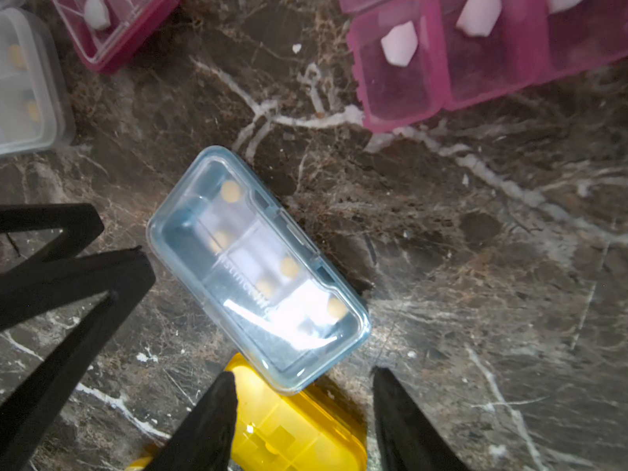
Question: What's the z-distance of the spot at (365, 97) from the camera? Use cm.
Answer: 11.9 cm.

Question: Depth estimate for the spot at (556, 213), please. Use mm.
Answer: 115 mm.

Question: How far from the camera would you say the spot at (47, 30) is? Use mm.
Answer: 146 mm.

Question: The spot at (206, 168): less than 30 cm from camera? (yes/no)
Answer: Yes.

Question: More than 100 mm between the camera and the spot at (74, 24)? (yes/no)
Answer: Yes.

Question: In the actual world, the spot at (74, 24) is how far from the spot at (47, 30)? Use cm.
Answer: 4.0 cm.

